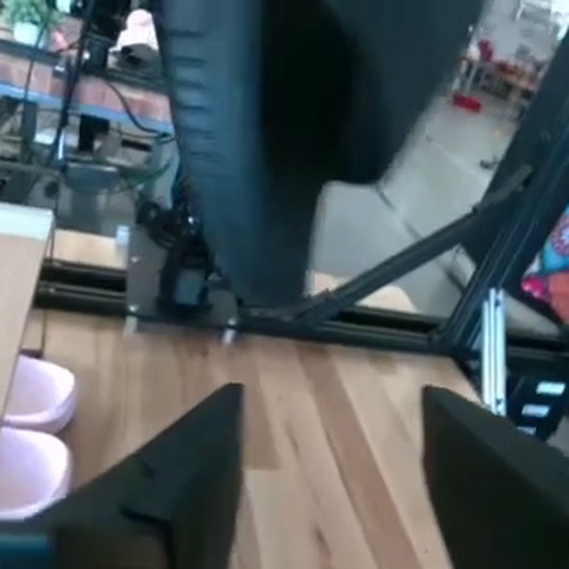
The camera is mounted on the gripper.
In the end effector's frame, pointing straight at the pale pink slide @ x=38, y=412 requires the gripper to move down.
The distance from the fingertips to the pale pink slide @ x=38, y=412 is 0.373 m.
